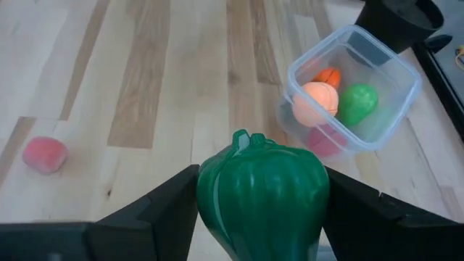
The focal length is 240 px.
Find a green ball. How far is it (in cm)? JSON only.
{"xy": [358, 102], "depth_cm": 31.5}
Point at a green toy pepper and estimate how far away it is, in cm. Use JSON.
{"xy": [263, 185], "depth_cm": 6.9}
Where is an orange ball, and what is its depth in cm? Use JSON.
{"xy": [322, 93], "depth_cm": 25.7}
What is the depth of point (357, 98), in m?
0.32
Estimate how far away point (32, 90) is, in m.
0.26
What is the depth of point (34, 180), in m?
0.22
